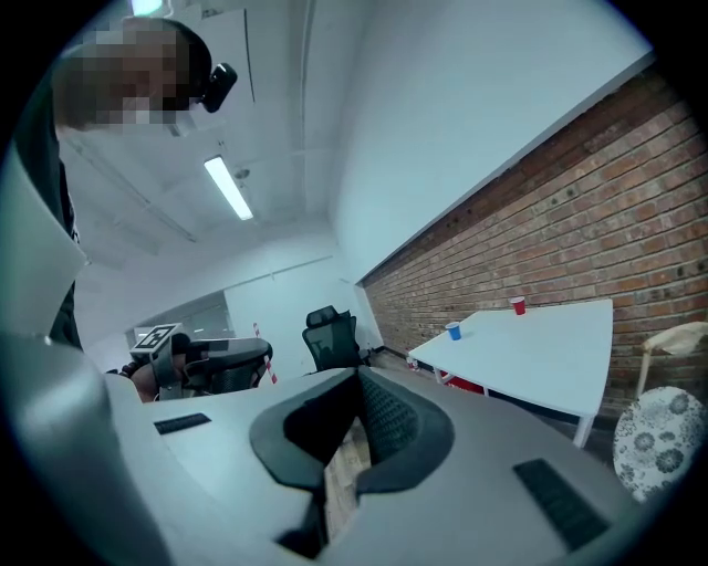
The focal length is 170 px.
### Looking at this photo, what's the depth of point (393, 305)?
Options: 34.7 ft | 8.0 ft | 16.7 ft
8.0 ft

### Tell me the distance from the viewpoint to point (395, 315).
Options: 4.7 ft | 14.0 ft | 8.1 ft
8.1 ft

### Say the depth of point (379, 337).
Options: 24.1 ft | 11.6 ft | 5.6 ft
11.6 ft

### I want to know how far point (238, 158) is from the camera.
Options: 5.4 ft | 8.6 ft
5.4 ft

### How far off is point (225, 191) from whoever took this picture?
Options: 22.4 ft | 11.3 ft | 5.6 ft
5.6 ft

